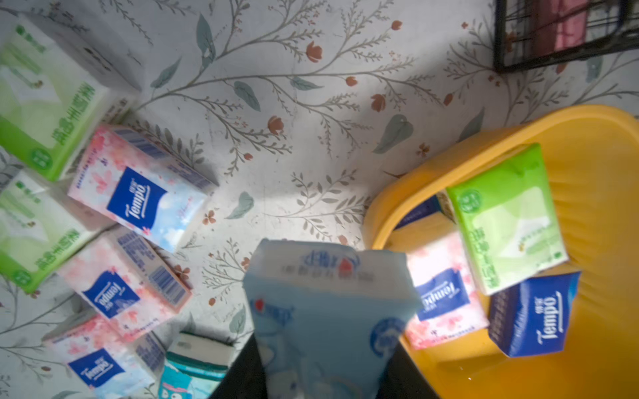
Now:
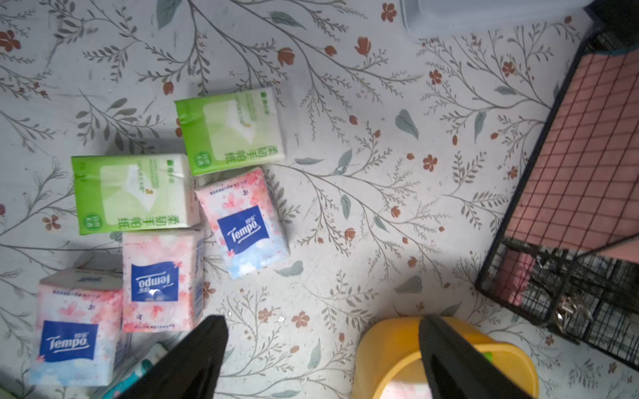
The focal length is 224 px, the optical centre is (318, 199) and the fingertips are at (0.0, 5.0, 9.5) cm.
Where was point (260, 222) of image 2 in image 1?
[144, 181]
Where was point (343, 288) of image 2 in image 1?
[310, 190]
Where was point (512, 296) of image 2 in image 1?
[560, 39]
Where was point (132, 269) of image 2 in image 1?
[86, 295]
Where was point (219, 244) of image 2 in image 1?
[131, 229]
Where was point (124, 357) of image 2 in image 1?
[161, 354]
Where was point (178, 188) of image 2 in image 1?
[49, 203]
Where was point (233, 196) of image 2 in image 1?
[97, 174]
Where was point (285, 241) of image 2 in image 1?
[192, 184]
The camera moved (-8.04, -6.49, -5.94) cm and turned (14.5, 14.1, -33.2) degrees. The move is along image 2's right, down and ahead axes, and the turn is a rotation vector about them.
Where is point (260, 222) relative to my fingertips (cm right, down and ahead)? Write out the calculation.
Match in image 1: (144, 181)
Lens distortion: small
With the camera's turn undone = (144, 181) rotated by (-14.5, -14.1, 33.2) degrees = (82, 109)
Disparity in x = 82 - 260 = -178 px
Pixels from centre = 82 - 318 = -236 px
Depth = (focal length · move right - pixels from centre · move ahead) / disparity = (224 · (-8.04) - (-236) · (-5.94)) / (-178) = (-1800.96 - 1401.84) / (-178) = -3202.8 / (-178) = 18.0 cm
Right of the camera ≈ -4.7 cm
Down from the camera ≈ 1.7 cm
From the fingertips = (right, down, depth) - fingertips = (-4.7, 1.7, 18.0) - (0.0, 5.0, 9.5) = (-4.7, -3.3, 8.5) cm
Would the fingertips close on that exact spot? no
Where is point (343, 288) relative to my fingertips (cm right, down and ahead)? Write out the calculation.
Match in image 1: (310, 190)
Lens distortion: small
With the camera's turn undone = (310, 190) rotated by (-14.5, -14.1, 33.2) degrees = (245, 226)
Disparity in x = 245 - 343 = -98 px
Pixels from centre = 245 - 318 = -73 px
Depth = (focal length · move right - pixels from centre · move ahead) / disparity = (224 · (-8.04) - (-73) · (-5.94)) / (-98) = (-1800.96 - 433.62) / (-98) = -2234.58 / (-98) = 22.8 cm
Right of the camera ≈ 2.5 cm
Down from the camera ≈ 8.5 cm
From the fingertips = (right, down, depth) - fingertips = (2.5, 8.5, 22.8) - (0.0, 5.0, 9.5) = (2.5, 3.5, 13.3) cm
Would the fingertips close on that exact spot? no
